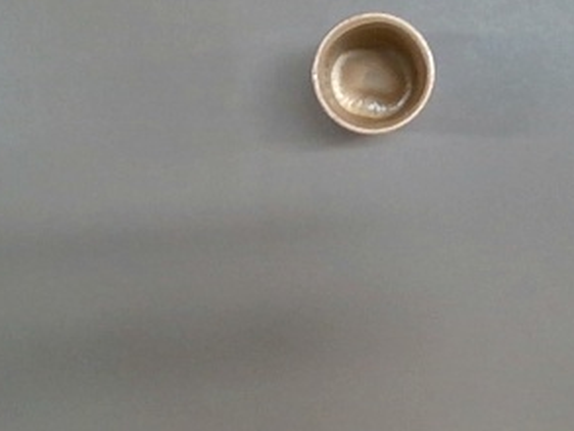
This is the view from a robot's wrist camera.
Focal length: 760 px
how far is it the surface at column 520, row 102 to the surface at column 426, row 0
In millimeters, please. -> 114
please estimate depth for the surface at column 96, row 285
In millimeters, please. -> 680
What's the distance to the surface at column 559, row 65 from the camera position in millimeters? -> 603
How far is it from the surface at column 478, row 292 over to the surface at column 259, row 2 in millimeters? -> 305
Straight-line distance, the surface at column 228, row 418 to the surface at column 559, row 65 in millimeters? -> 419
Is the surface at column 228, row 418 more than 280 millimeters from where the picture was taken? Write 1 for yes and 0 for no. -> 1
